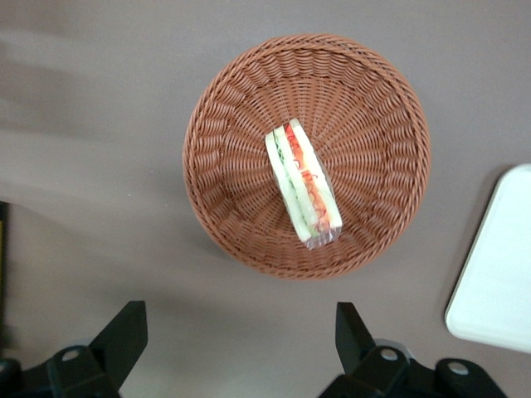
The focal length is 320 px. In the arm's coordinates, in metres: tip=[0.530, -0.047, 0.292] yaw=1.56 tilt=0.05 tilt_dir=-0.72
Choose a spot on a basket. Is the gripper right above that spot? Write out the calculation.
Basket: at (358, 111)
Where the gripper would land: (264, 200)
Gap right in the picture: about 0.122 m
Gap up in the picture: about 0.114 m
Picture right, in the arm's axes = (cos(yaw), sin(yaw)) = (cos(1.56), sin(1.56)) = (0.011, 1.000)
Picture up, in the arm's axes = (-sin(yaw), cos(yaw)) = (-1.000, 0.011)
Move = gap right * picture right + gap up * picture up = 0.122 * (0.011, 1.000) + 0.114 * (-1.000, 0.011) = (-0.113, 0.123) m
New position = tip + move = (0.530, -0.047) + (-0.113, 0.123) = (0.417, 0.076) m
Distance to move = sqrt((-0.113)^2 + 0.123^2) = 0.167 m
Lined up (within 0.02 m)? 0.167 >= 0.02, so no
